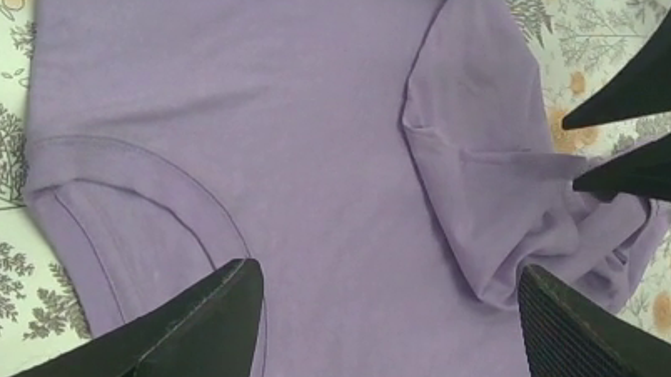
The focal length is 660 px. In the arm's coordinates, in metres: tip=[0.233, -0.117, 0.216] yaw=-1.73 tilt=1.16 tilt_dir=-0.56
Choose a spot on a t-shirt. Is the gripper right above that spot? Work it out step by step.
T-shirt: pixel (254, 75)
Going straight down, the gripper lands at: (99, 277)
Offset right in the image ≈ 0.072 m
Offset up in the image ≈ 0.110 m
Image right, in the arm's axes = (cos(yaw), sin(yaw)) = (cos(-1.73), sin(-1.73)) = (-0.159, -0.987)
Image up, in the arm's axes = (-sin(yaw), cos(yaw)) = (0.987, -0.159)
Move = offset right · image right + offset up · image up = 0.072 · (-0.159, -0.987) + 0.110 · (0.987, -0.159) = (0.097, -0.089) m
Target = tip + move = (0.233, -0.117) + (0.097, -0.089) = (0.330, -0.206) m
Distance to move = √(0.097² + (-0.089)²) = 0.132 m
Lined up (within 0.02 m)? 0.132 ≥ 0.02, so no
